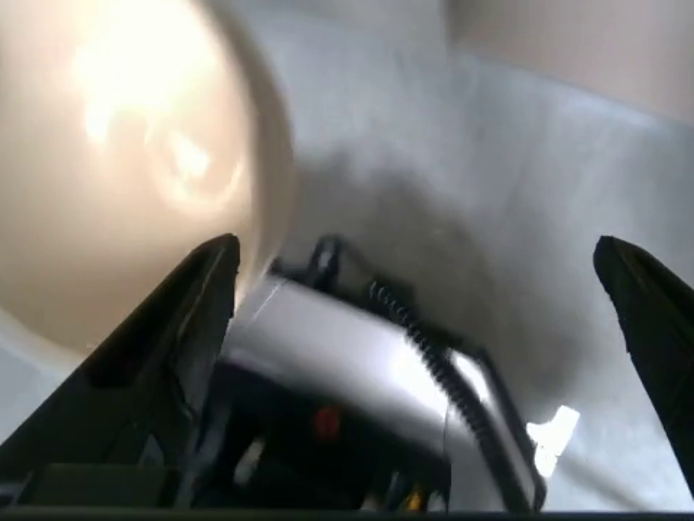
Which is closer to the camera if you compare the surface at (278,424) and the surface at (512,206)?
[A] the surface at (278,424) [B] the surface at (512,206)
A
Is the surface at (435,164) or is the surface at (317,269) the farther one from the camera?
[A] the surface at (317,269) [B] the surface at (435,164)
B
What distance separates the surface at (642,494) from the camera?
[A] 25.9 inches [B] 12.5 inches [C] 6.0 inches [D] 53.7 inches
A
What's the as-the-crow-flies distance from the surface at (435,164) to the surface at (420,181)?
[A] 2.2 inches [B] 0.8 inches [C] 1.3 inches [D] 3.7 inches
C
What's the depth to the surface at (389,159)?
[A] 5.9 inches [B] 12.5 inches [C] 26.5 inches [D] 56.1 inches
C
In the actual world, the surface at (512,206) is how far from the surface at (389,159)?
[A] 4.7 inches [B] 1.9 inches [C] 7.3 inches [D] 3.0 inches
C
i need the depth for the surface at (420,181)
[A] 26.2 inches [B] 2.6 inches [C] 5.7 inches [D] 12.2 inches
A
